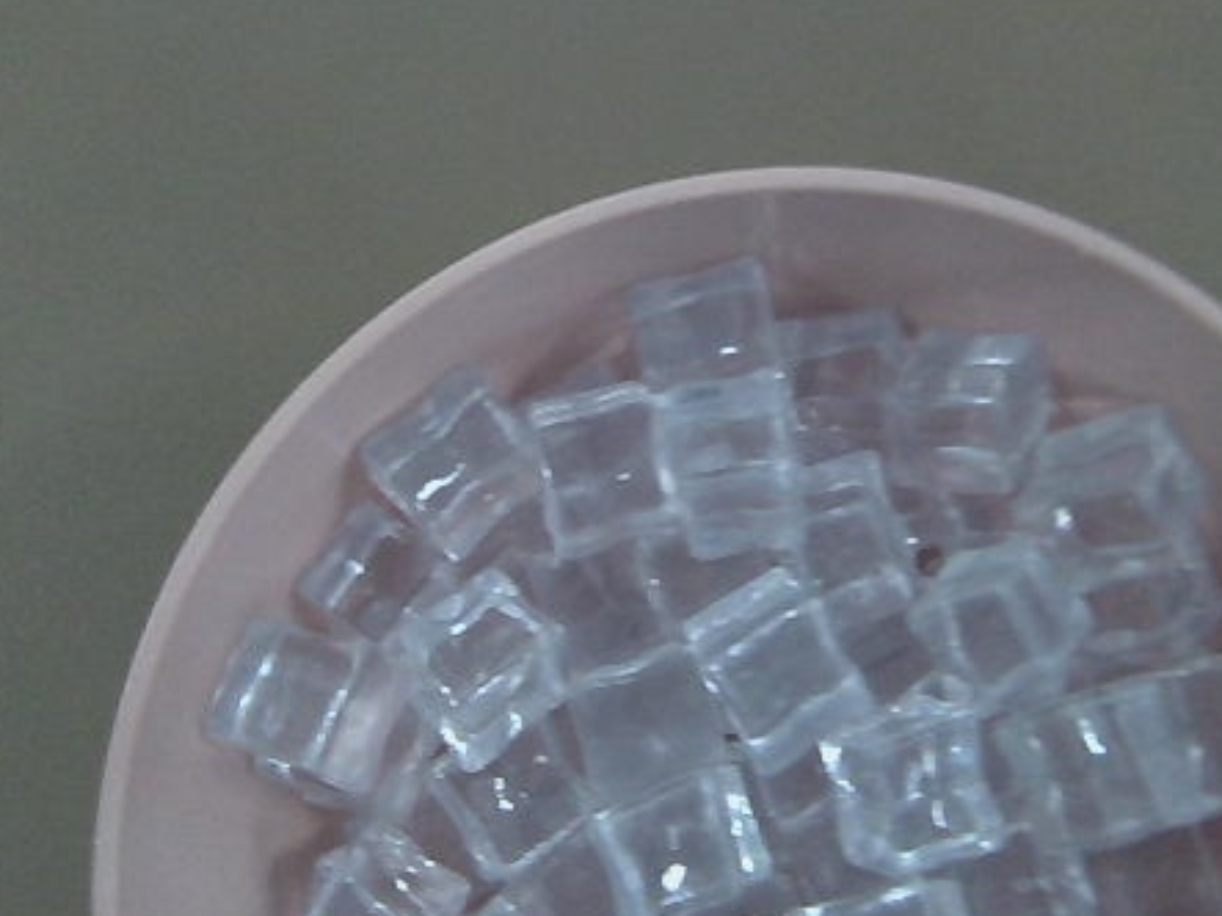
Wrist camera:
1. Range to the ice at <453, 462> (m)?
0.218 m
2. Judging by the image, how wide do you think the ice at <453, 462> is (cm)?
2.5 cm
